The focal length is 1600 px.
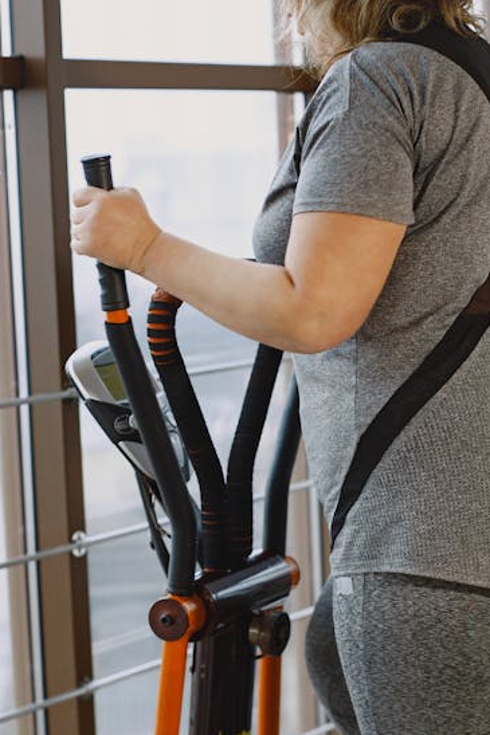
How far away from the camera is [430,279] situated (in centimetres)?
178

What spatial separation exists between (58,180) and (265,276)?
2.31ft

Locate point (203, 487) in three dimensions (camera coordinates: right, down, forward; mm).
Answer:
(-53, 152, 2025)

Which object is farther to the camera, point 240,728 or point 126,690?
point 126,690

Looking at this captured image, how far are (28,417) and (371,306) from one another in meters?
0.85

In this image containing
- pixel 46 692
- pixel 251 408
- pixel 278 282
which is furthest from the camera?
pixel 46 692

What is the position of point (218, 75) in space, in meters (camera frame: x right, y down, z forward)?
(-0.04, -0.49, 2.70)

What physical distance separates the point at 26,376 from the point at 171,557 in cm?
54

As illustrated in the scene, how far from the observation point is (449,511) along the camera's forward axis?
1.79 m

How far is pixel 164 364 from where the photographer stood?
1.93 m

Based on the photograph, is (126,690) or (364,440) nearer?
(364,440)

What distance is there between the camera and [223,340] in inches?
111

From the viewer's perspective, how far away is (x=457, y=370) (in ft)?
5.88

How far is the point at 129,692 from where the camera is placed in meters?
2.63

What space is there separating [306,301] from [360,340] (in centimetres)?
16

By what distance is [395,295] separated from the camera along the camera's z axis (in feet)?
5.89

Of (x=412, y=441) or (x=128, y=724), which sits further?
(x=128, y=724)

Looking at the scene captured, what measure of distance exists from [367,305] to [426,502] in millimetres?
244

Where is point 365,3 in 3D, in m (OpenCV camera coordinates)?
(0.13, -0.40, 1.81)

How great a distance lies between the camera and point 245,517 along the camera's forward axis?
2.07 meters

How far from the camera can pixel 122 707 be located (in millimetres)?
2616

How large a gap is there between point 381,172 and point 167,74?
3.19 ft

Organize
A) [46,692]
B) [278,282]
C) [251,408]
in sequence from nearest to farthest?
[278,282], [251,408], [46,692]
